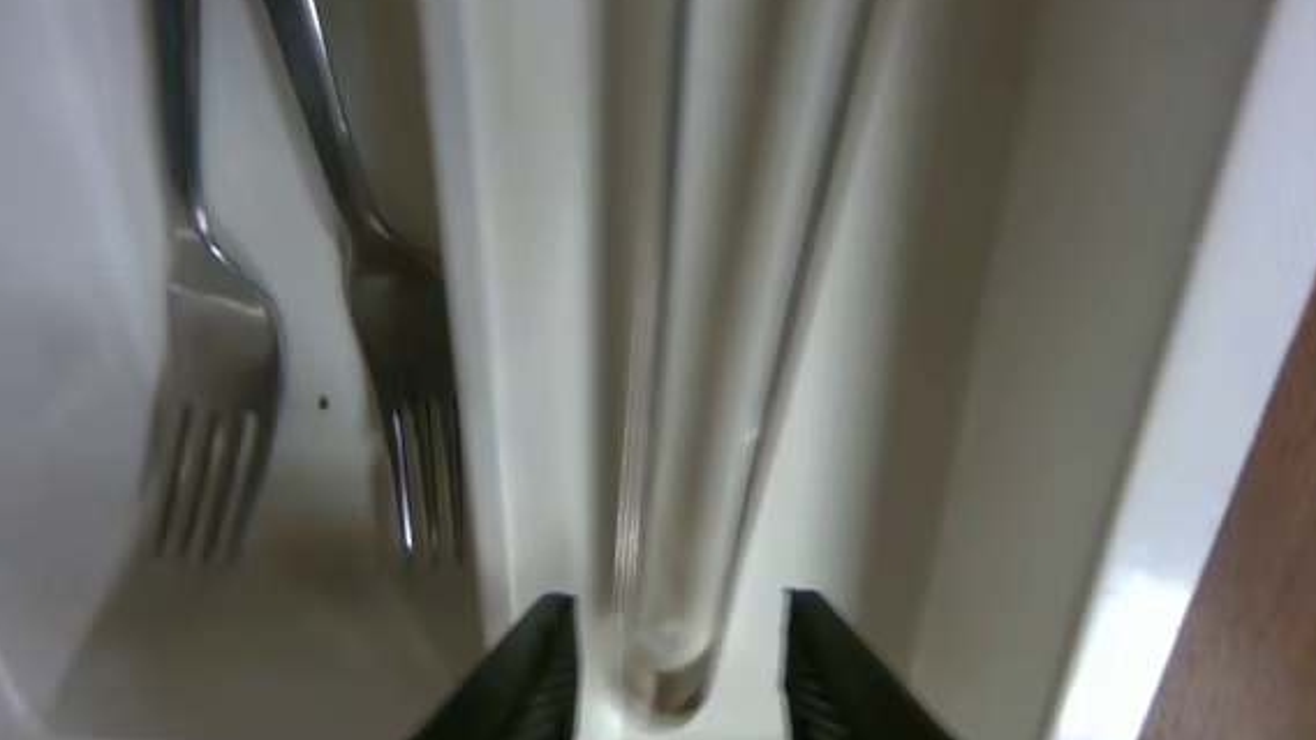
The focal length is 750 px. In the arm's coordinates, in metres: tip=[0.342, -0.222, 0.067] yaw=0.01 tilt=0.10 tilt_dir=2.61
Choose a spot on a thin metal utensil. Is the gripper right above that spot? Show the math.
Thin metal utensil: at (394, 278)
Where the gripper would land: (711, 405)
Error right in the image ≈ -0.064 m
Error up in the image ≈ 0.025 m
Image right, in the arm's axes = (cos(yaw), sin(yaw)) = (cos(0.01), sin(0.01)) = (1.000, 0.010)
Image up, in the arm's axes = (-sin(yaw), cos(yaw)) = (-0.010, 1.000)
Move = error right × image right + error up × image up = -0.064 × (1.000, 0.010) + 0.025 × (-0.010, 1.000) = (-0.064, 0.024) m
New position = tip + move = (0.342, -0.222) + (-0.064, 0.024) = (0.278, -0.198) m
Distance to move = √((-0.064)² + 0.024²) = 0.068 m
Lined up (within 0.02 m)? 0.068 ≥ 0.02, so no
